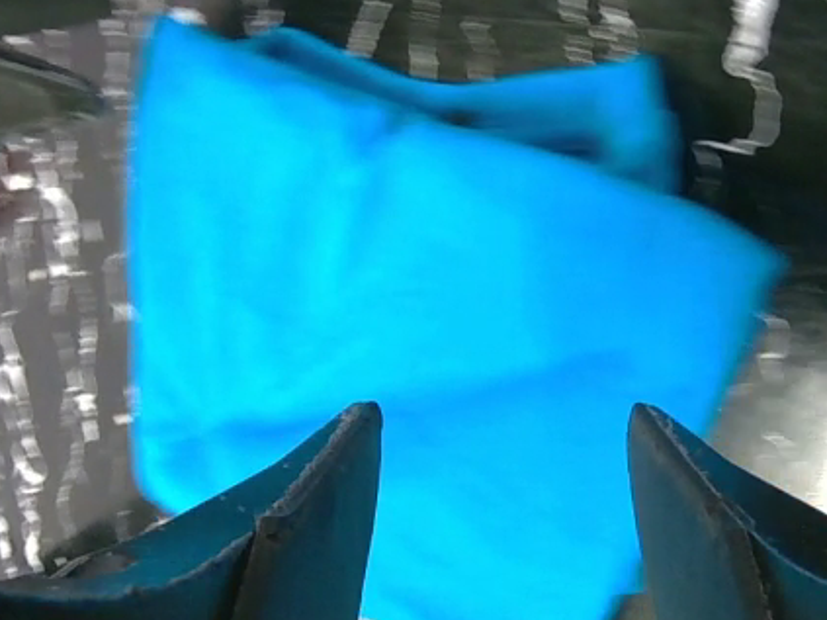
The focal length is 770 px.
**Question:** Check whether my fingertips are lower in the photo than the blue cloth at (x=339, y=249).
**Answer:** yes

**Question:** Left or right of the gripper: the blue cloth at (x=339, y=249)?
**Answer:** left

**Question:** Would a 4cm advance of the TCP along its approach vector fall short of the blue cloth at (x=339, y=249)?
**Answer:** yes

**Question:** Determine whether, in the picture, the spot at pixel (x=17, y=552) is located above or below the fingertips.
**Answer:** below

